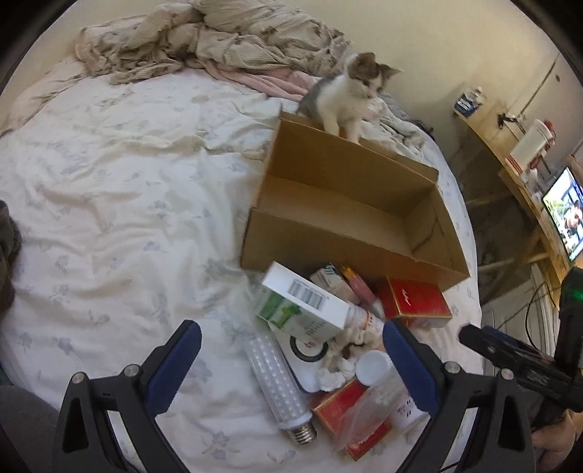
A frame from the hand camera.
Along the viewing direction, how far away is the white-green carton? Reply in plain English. About 173 mm from the camera.
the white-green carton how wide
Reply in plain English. I'd estimate 77 mm.
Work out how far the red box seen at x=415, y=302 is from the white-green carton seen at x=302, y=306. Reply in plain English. Around 137 mm.
